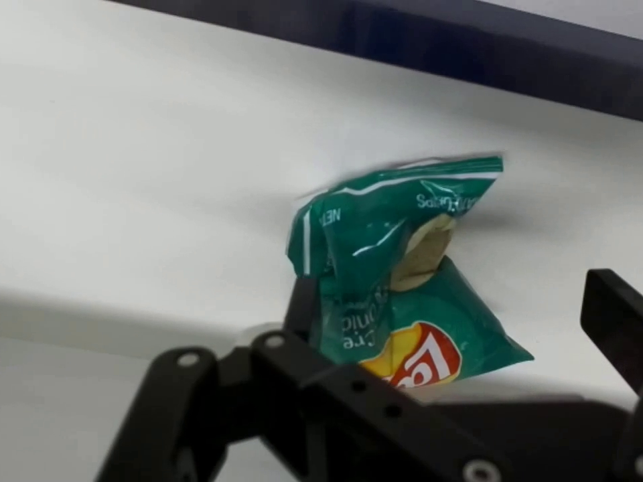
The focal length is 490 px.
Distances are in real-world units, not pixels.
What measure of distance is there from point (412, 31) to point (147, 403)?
151mm

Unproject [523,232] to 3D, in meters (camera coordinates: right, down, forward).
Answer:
(0.102, -0.004, 0.241)

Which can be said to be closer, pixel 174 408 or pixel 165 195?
pixel 174 408

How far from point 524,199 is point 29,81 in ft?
0.74

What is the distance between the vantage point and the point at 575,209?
224 mm

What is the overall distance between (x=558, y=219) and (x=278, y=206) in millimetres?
139

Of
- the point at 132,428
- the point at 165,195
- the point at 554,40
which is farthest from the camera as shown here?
the point at 165,195

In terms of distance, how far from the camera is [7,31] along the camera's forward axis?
0.656ft

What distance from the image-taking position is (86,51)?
0.20 m

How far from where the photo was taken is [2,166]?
0.857 ft

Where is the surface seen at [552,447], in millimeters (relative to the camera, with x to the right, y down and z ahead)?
(39, 35, 80)

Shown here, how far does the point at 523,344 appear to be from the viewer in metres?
0.32

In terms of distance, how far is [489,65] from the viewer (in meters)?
0.18

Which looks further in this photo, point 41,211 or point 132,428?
point 41,211

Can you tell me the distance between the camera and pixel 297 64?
0.19 metres

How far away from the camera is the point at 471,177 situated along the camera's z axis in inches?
7.92

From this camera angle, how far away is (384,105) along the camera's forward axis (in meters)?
0.20

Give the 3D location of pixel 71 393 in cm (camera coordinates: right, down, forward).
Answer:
(-19.4, 11.9, 39.9)

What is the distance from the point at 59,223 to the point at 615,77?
0.29m

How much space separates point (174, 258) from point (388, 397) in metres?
0.24

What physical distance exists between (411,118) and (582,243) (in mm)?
116

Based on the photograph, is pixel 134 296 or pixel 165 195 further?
pixel 134 296

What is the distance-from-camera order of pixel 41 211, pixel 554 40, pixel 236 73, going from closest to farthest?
pixel 554 40 < pixel 236 73 < pixel 41 211
